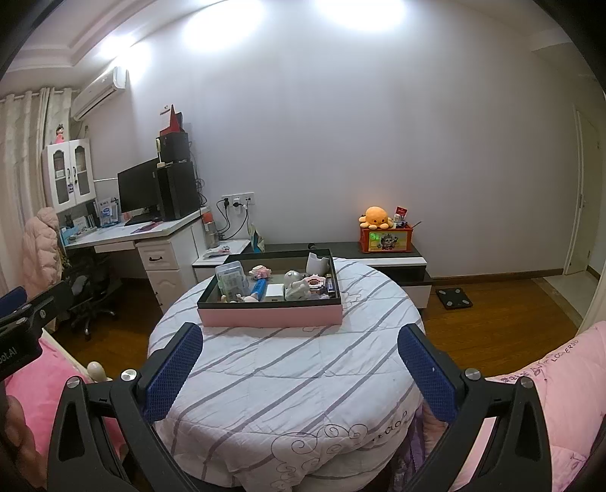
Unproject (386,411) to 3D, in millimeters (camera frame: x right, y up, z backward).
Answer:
(117, -203, -249)

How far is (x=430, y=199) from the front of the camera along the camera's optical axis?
144.6cm

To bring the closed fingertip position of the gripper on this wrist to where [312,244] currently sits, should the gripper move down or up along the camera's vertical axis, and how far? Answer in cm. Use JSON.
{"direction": "up", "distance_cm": 13.7}

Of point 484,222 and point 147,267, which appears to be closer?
point 147,267

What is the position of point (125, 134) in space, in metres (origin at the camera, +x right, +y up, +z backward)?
(-1.555, 1.122, -1.445)

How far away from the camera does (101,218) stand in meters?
1.75

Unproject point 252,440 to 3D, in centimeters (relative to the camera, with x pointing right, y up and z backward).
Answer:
(-5.9, -23.0, -22.8)

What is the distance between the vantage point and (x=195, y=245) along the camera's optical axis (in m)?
1.48

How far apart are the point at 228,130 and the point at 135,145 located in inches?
36.79

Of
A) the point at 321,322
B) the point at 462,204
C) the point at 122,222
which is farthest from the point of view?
the point at 122,222

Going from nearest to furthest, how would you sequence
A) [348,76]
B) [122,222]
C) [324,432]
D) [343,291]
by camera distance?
[324,432] → [343,291] → [348,76] → [122,222]

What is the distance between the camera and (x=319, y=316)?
16.55 inches

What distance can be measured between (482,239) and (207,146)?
2.28 m

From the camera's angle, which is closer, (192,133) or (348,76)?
(348,76)

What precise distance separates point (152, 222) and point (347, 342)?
1567mm

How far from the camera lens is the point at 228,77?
1236 millimetres

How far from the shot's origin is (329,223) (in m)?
1.61

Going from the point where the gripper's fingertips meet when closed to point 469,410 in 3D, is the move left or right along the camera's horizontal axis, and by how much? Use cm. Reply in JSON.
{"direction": "right", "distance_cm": 5.1}

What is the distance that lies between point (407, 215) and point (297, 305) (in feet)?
4.63

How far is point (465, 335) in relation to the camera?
3.768 ft

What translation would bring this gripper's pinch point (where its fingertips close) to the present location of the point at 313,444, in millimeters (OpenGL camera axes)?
(18, -194, -96)

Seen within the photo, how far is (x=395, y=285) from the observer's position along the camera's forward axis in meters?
0.53

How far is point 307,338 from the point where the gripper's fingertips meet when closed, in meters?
0.29

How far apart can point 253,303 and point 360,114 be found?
4.679 ft

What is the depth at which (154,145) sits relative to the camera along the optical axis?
58.27 inches

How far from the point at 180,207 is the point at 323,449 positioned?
1513 mm

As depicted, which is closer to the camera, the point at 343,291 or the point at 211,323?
the point at 211,323
